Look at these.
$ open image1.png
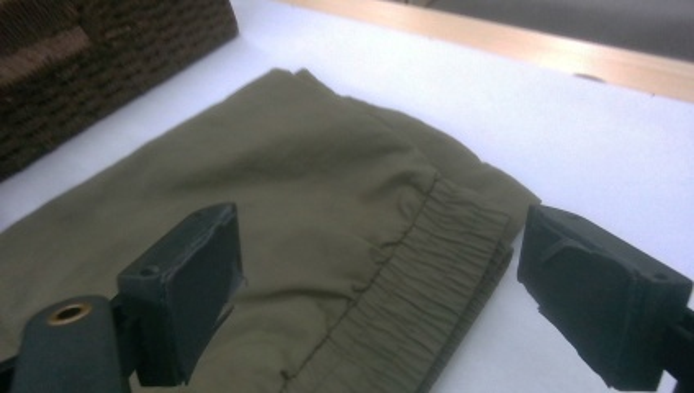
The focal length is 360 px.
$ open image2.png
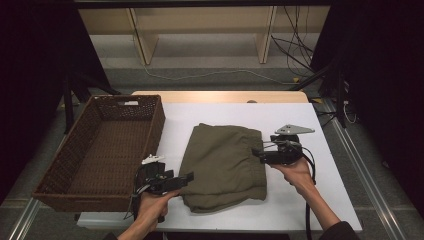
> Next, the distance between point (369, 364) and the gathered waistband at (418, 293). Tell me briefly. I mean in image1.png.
Close to 42 millimeters.
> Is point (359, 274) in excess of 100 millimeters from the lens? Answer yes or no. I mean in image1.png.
yes
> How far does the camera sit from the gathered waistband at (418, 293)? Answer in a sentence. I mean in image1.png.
It's roughly 182 millimeters from the lens.
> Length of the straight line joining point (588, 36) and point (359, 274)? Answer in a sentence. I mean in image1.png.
I get 1821 millimeters.
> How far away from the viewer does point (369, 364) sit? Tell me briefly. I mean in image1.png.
Looks like 163 millimeters.
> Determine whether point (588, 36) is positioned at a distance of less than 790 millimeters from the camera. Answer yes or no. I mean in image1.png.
no
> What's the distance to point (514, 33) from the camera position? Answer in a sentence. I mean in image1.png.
I'd estimate 401 millimeters.
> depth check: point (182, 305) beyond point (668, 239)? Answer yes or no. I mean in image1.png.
no
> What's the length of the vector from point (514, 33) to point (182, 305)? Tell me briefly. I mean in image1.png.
Best guess: 450 millimeters.
